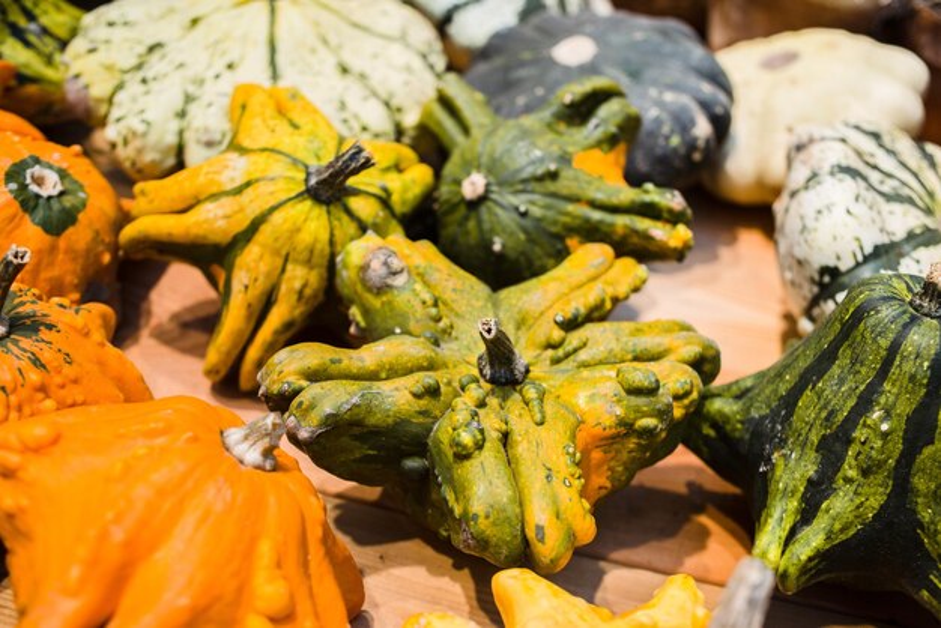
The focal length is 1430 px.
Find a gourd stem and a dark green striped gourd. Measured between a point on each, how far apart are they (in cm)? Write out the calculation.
Gourd stem: pixel (337, 173), depth ~ 45.3 cm
Dark green striped gourd: pixel (546, 182), depth ~ 48.6 cm
Difference across the image ~ 6.8 cm
Depth difference = 48.6 - 45.3 = 3.3 cm
Straight-line distance = sqrt(difference across the image**2 + depth difference**2) = sqrt(6.8**2 + 3.3**2) = 7.6 cm
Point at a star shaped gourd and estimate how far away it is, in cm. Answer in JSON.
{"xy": [489, 392], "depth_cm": 41.1}
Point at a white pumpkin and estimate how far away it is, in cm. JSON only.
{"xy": [806, 98], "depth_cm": 58.0}
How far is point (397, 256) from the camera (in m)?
0.438
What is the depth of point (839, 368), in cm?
39.8
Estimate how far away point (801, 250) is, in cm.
48.2
